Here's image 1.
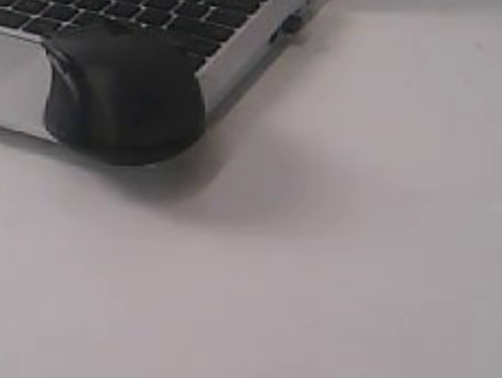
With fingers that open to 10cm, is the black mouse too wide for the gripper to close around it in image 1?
no
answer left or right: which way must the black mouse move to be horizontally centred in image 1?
right
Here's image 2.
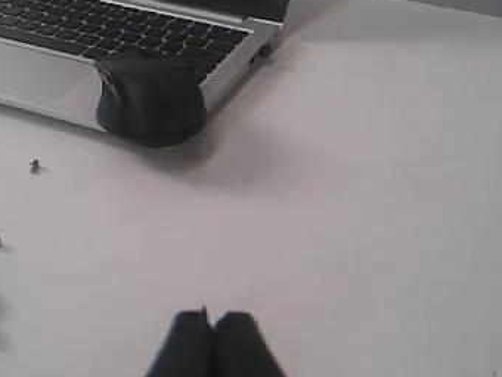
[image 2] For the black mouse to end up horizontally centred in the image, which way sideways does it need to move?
right
